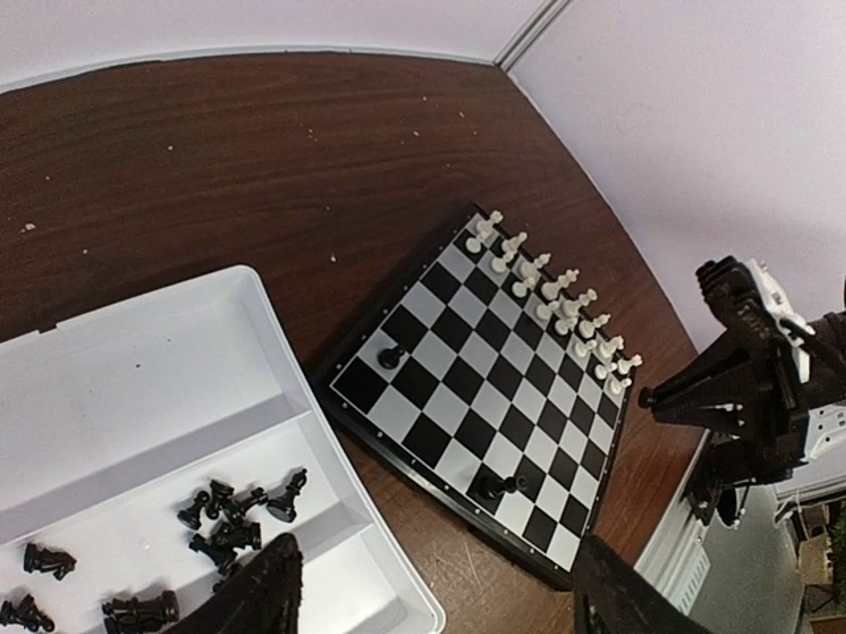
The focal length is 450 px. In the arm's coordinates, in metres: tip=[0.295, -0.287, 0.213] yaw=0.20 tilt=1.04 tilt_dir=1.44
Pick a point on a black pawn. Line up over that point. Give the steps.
Black pawn: pixel (280, 507)
Where the gripper would land: (278, 552)
Gap right in the picture ≈ -0.005 m
Gap up in the picture ≈ 0.027 m
Picture right, in the arm's axes = (cos(yaw), sin(yaw)) = (cos(0.20), sin(0.20)) = (0.980, 0.199)
Picture up, in the arm's axes = (-sin(yaw), cos(yaw)) = (-0.199, 0.980)
Move = gap right · picture right + gap up · picture up = -0.005 · (0.980, 0.199) + 0.027 · (-0.199, 0.980) = (-0.010, 0.025) m
Target = tip + move = (0.295, -0.287) + (-0.010, 0.025) = (0.285, -0.262) m
Distance to move = √((-0.010)² + 0.025²) = 0.027 m
Lined up before the move (within 0.02 m)? 0.027 ≥ 0.02, so no
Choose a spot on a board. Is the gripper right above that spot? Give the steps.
Board: pixel (492, 395)
Where the gripper would land: (278, 552)
Gap right in the picture ≈ 0.156 m
Gap up in the picture ≈ 0.137 m
Picture right, in the arm's axes = (cos(yaw), sin(yaw)) = (cos(0.20), sin(0.20)) = (0.980, 0.199)
Picture up, in the arm's axes = (-sin(yaw), cos(yaw)) = (-0.199, 0.980)
Move = gap right · picture right + gap up · picture up = 0.156 · (0.980, 0.199) + 0.137 · (-0.199, 0.980) = (0.126, 0.165) m
Target = tip + move = (0.295, -0.287) + (0.126, 0.165) = (0.421, -0.122) m
Distance to move = √(0.126² + 0.165²) = 0.208 m
Lined up (within 0.02 m)? 0.208 ≥ 0.02, so no
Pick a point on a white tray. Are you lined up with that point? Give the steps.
White tray: pixel (165, 390)
Where the gripper would land: (278, 552)
Gap right in the picture ≈ -0.089 m
Gap up in the picture ≈ 0.088 m
Picture right, in the arm's axes = (cos(yaw), sin(yaw)) = (cos(0.20), sin(0.20)) = (0.980, 0.199)
Picture up, in the arm's axes = (-sin(yaw), cos(yaw)) = (-0.199, 0.980)
Move = gap right · picture right + gap up · picture up = -0.089 · (0.980, 0.199) + 0.088 · (-0.199, 0.980) = (-0.105, 0.069) m
Target = tip + move = (0.295, -0.287) + (-0.105, 0.069) = (0.190, -0.218) m
Distance to move = √((-0.105)² + 0.069²) = 0.126 m
Lined up (within 0.02 m)? 0.126 ≥ 0.02, so no
